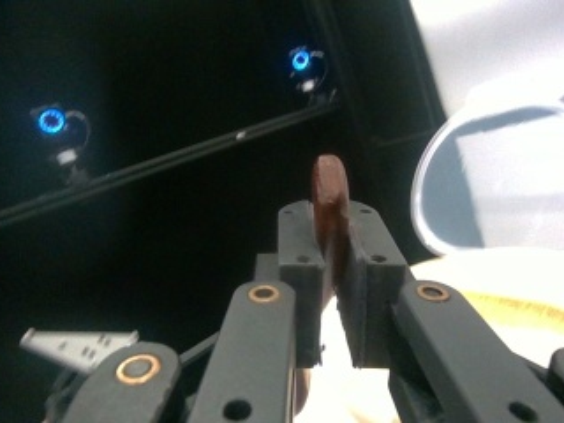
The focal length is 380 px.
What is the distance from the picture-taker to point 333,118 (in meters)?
1.563

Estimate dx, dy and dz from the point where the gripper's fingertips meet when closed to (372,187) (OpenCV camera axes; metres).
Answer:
(0.372, -0.107, 1.495)

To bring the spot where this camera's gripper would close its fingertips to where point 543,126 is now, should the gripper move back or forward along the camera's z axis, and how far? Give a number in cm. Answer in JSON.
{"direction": "forward", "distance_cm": 15.8}

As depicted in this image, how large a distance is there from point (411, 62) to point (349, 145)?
394 mm

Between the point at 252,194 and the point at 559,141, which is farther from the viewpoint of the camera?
the point at 252,194

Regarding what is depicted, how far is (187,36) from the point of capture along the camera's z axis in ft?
4.112

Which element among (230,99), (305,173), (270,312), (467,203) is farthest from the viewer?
(305,173)

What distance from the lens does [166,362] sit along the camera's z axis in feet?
0.191

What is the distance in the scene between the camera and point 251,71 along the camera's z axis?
1.380m

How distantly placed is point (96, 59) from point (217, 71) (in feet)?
1.233

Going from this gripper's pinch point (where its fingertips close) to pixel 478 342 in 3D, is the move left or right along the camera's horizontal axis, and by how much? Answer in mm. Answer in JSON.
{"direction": "right", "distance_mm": 19}

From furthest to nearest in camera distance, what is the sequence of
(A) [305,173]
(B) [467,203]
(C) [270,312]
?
(A) [305,173], (B) [467,203], (C) [270,312]

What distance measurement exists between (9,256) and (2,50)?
533 mm

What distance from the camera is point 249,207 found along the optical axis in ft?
4.445

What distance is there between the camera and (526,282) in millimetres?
273

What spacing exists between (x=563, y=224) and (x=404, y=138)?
1331 mm

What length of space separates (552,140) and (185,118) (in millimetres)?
1135

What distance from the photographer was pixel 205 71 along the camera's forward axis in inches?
50.58

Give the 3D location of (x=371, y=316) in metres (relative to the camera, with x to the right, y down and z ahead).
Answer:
(0.018, 0.021, 0.078)

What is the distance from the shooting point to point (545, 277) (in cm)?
26.5

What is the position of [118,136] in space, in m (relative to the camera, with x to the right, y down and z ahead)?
(-0.484, -0.223, 1.146)

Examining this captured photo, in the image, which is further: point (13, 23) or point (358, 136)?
point (358, 136)

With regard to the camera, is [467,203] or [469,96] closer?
[467,203]

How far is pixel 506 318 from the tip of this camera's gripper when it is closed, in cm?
25.1

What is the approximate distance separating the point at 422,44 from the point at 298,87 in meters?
0.568

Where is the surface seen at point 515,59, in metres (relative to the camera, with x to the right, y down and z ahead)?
(0.890, -0.582, 1.429)

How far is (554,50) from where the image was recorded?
1.331 m
